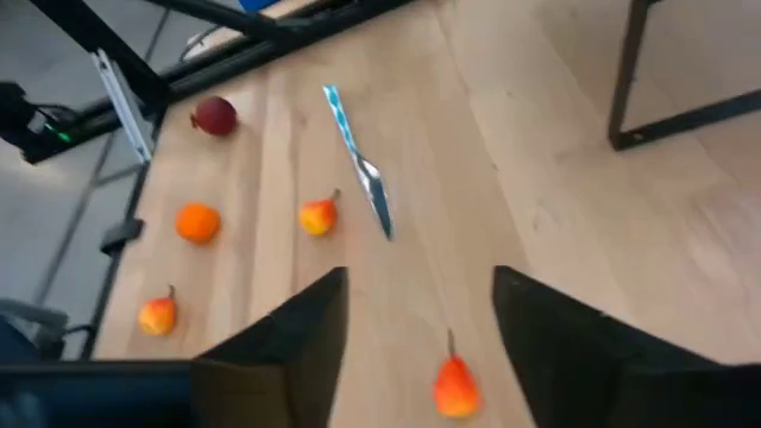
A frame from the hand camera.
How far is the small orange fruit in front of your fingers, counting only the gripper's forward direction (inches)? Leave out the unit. 3.3
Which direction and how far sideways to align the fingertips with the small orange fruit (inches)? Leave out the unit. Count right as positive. +1.3
